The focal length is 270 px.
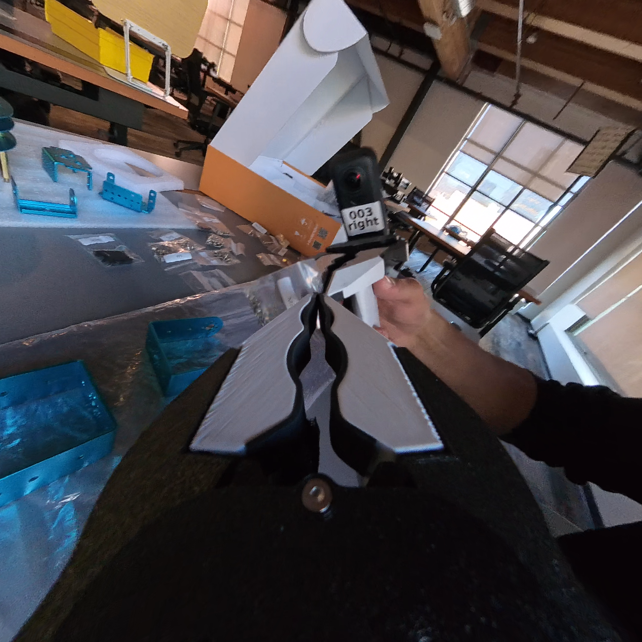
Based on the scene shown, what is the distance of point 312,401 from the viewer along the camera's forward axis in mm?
260

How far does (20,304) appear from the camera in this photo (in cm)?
20.1

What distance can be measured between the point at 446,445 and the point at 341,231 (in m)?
0.487

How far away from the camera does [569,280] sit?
4.979 m

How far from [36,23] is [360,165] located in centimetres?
166.6

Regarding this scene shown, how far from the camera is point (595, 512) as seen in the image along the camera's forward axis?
5.091 feet

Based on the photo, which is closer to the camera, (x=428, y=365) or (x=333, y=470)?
(x=333, y=470)

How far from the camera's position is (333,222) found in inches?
19.07

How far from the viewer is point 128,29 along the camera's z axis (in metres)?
0.892

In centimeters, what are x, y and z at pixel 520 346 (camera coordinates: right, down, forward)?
(277.6, 36.0, 374.3)

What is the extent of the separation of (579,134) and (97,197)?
683.6 centimetres

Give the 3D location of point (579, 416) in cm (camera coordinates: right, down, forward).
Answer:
(27.3, 10.1, 28.5)

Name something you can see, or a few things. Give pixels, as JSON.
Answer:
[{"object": "clear plastic sheet", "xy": [104, 330]}]

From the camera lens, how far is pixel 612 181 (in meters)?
4.452

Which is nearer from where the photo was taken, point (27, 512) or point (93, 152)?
point (27, 512)

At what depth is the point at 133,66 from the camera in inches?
42.04

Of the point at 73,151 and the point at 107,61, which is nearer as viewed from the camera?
the point at 73,151

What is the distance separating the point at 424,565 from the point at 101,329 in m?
0.260
